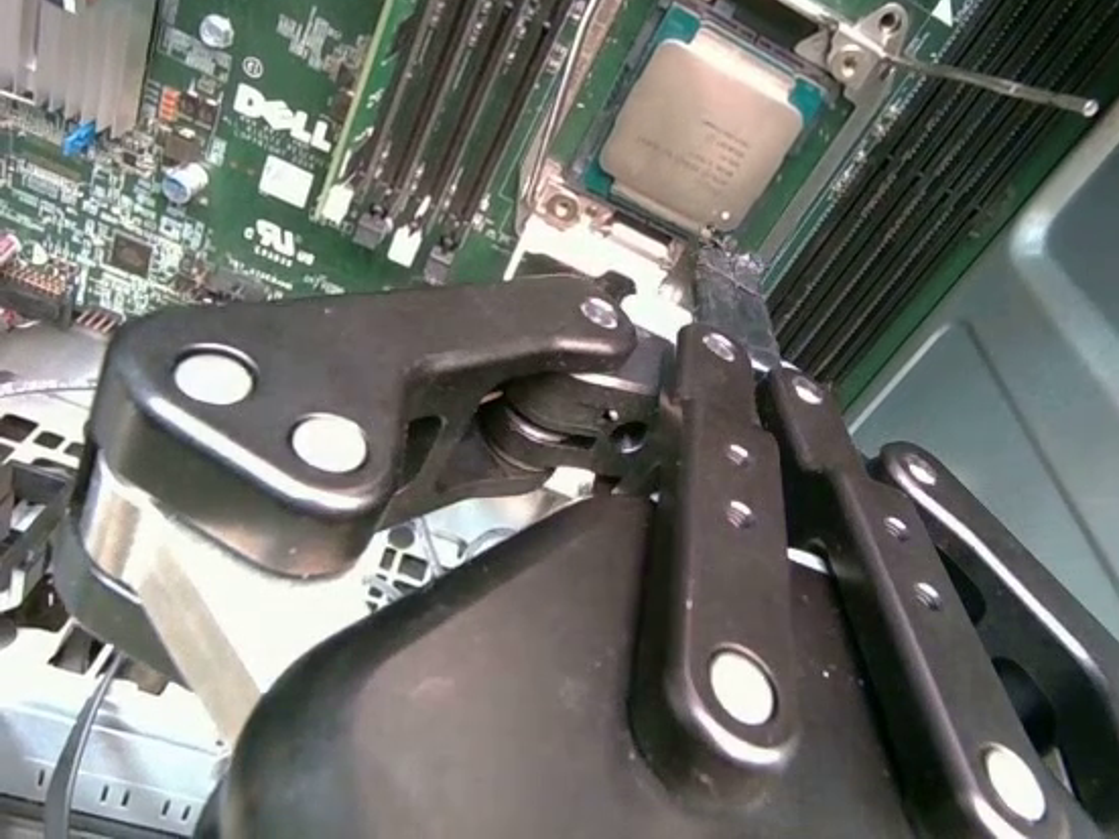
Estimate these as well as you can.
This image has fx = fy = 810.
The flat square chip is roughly 4.3 centimetres across.
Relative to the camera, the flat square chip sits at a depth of 20.9 centimetres.
